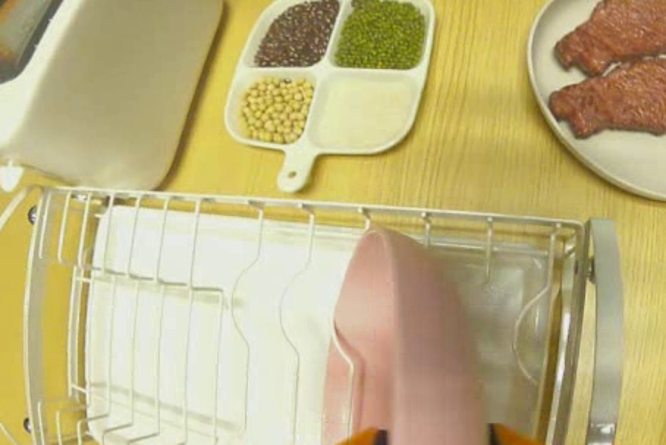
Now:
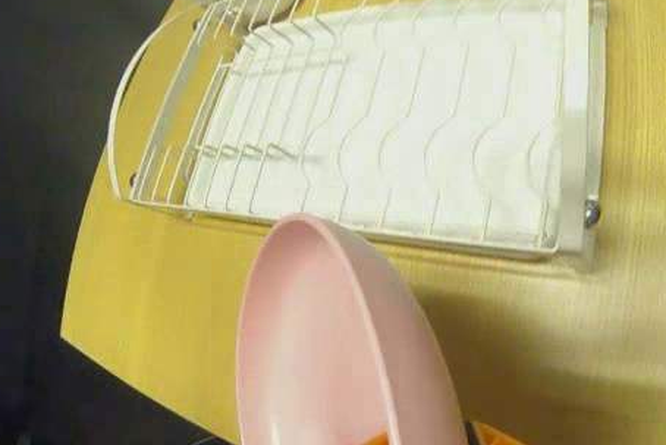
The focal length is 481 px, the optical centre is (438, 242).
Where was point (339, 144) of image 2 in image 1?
[262, 432]
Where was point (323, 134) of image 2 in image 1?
[238, 411]
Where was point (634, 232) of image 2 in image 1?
out of view
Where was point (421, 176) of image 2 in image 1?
out of view
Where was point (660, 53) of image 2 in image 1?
[654, 355]
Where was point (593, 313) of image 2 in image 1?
out of view
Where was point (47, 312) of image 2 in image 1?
out of view
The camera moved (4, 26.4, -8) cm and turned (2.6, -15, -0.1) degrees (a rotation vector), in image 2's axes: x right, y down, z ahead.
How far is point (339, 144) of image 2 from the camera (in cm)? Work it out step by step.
Match in image 1: (262, 432)
Lens distortion: too large to triangulate
Estimated depth ≈ 39.7 cm
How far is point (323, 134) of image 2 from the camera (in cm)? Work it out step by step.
Match in image 1: (238, 411)
Lens distortion: too large to triangulate
Estimated depth ≈ 40.8 cm
